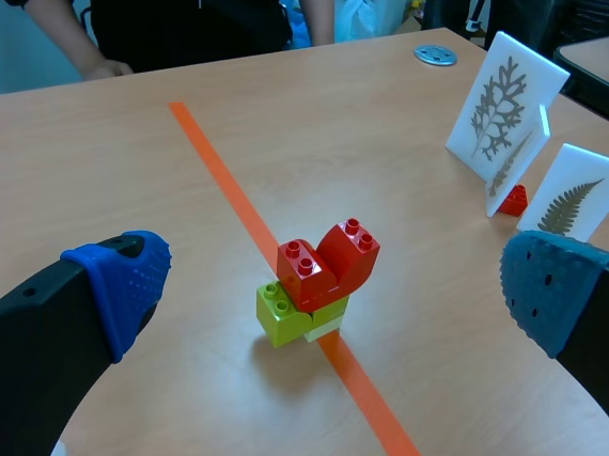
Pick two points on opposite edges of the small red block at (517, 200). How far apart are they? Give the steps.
True span ≈ 3.3 cm
Opposite edges: (507, 214), (525, 190)
Apparent span = √((525 − 507)² + (214 − 190)²) = 30 px
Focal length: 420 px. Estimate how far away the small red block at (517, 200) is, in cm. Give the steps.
Distance = focal length × true span ÷ apparent span = 420 × 3.3 ÷ 30 = 46.2 cm
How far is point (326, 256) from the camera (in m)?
0.289
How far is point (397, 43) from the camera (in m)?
0.729
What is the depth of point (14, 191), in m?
0.412
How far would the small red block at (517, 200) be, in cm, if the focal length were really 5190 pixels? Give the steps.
Distance = focal length × true span ÷ apparent span = 5190 × 3.3 ÷ 30 = 570.9 cm
